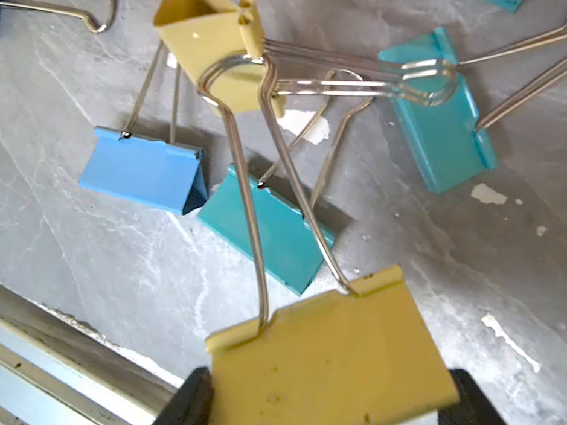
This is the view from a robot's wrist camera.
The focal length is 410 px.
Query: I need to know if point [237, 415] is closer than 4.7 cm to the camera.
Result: No
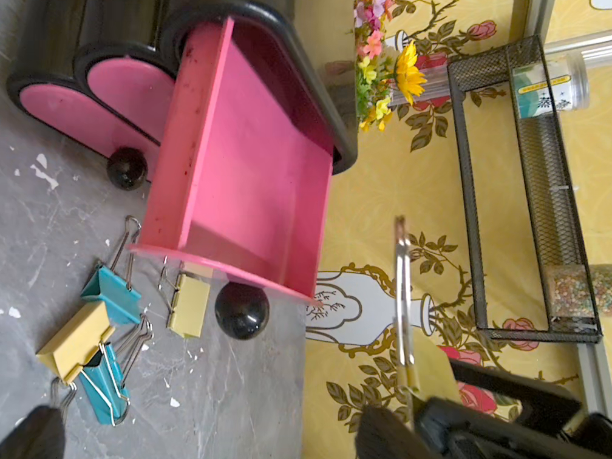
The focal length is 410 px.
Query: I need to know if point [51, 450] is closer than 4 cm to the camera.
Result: No
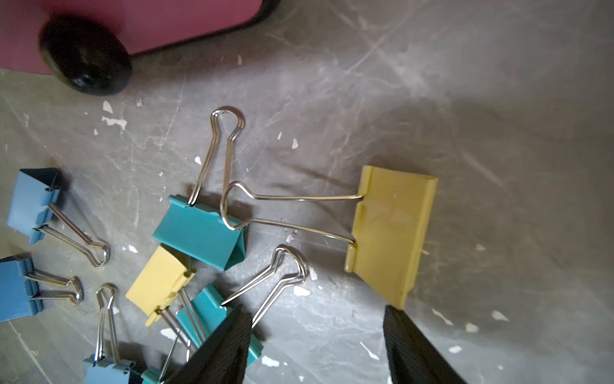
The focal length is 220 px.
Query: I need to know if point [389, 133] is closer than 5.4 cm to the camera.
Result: No
